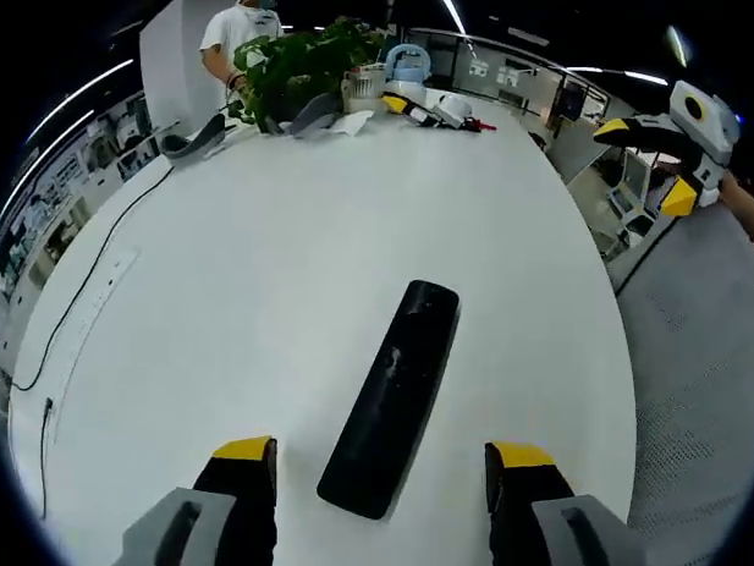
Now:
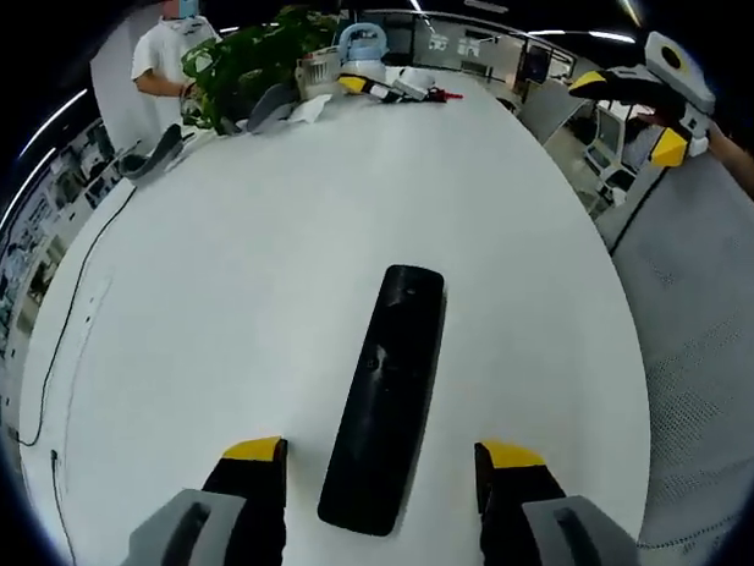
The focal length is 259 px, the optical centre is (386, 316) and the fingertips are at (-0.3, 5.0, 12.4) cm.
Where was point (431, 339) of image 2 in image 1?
[442, 346]
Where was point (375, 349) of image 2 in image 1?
[391, 349]
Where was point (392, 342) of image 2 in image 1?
[407, 346]
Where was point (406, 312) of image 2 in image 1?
[422, 321]
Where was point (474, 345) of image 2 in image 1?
[481, 357]
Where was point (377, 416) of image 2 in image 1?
[385, 409]
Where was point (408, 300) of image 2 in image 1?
[425, 311]
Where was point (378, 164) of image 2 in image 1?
[411, 185]
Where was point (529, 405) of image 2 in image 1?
[528, 417]
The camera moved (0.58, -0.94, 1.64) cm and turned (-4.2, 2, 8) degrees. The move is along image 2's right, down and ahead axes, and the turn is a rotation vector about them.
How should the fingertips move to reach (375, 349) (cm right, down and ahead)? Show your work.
In image 1: (391, 349)
Lens distortion: small
With the camera's turn undone = (391, 349) rotated by (4.2, -2, -8) degrees = (385, 330)
Shift in y = 330 − 349 = -19 px
Pixels from centre = 330 − 316 = 14 px
Depth = (focal length × move down − pixels from centre × move ahead) ÷ shift = (259 × (-0.94) − 14 × 1.64) ÷ (-19) = (-243.46 − 22.96) ÷ (-19) = -266.42 ÷ (-19) = 14.0 cm
Right of the camera = (x − centre x) × depth ÷ focal length = (375 − 386) × 14.0 ÷ 259 = -0.6 cm
Down from the camera = (y − centre y) × depth ÷ focal length = (349 − 316) × 14.0 ÷ 259 = 1.8 cm
Offset = (right, down, depth) − fingertips = (-0.6, 1.8, 14.0) − (-0.3, 5.0, 12.4) = (-0.3, -3.2, 1.6) cm
Between the fingers? no
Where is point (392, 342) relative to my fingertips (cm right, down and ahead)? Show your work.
In image 1: (407, 346)
Lens distortion: small
With the camera's turn undone = (407, 346) rotated by (4.2, -2, -8) degrees = (400, 324)
Shift in y = 324 − 342 = -18 px
Pixels from centre = 324 − 316 = 8 px
Depth = (focal length × move down − pixels from centre × move ahead) ÷ shift = (259 × (-0.94) − 8 × 1.64) ÷ (-18) = (-243.46 − 13.12) ÷ (-18) = -256.58 ÷ (-18) = 14.3 cm
Right of the camera = (x − centre x) × depth ÷ focal length = (392 − 386) × 14.3 ÷ 259 = 0.3 cm
Down from the camera = (y − centre y) × depth ÷ focal length = (342 − 316) × 14.3 ÷ 259 = 1.4 cm
Offset = (right, down, depth) − fingertips = (0.3, 1.4, 14.3) − (-0.3, 5.0, 12.4) = (0.6, -3.6, 1.9) cm
Between the fingers? no
